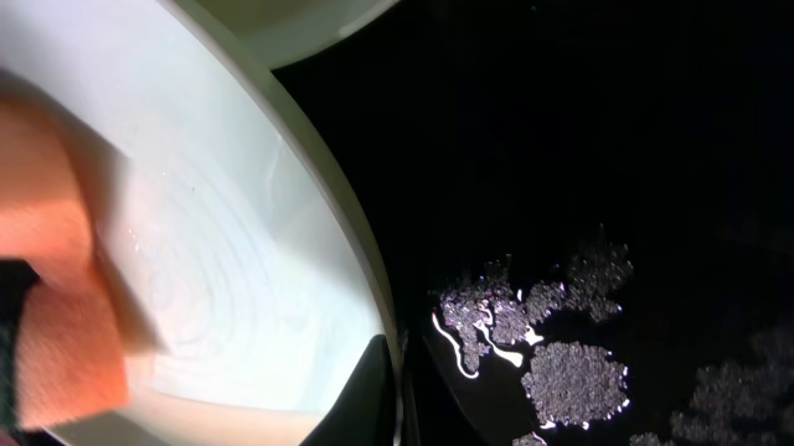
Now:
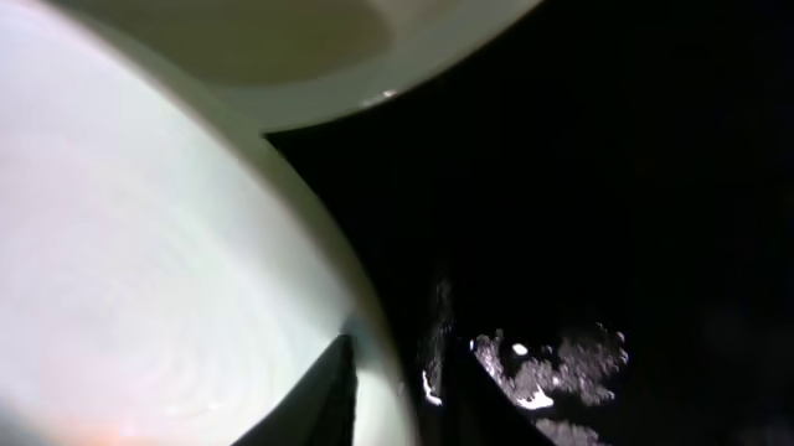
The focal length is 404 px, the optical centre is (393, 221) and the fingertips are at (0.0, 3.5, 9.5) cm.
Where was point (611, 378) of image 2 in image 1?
[617, 291]
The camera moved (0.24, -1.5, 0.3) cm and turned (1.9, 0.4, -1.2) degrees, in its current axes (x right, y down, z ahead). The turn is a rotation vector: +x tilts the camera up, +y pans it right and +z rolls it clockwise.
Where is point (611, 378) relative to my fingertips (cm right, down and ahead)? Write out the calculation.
In image 1: (617, 291)
Lens distortion: small
Corrected for the turn = (617, 291) rotated by (-1.9, -0.4, 1.2) degrees = (613, 309)
Parallax in y = 309 - 378 = -69 px
Pixels from centre = 309 - 221 = 88 px
Depth = (focal length * move down - pixels from centre * move ahead) / parallax = (404 * (-1.5) - 88 * 0.3) / (-69) = (-606 - 26.4) / (-69) = -632.4 / (-69) = 9.2 cm
Right of the camera = (x - centre x) * depth / focal length = (611 - 393) * 9.2 / 404 = 5.0 cm
Down from the camera = (y - centre y) * depth / focal length = (378 - 221) * 9.2 / 404 = 3.6 cm
Offset = (right, down, depth) - fingertips = (5.0, 3.6, 9.2) - (0.0, 3.5, 9.5) = (5.0, 0.1, -0.3) cm
Is that point where the fingertips would close? no
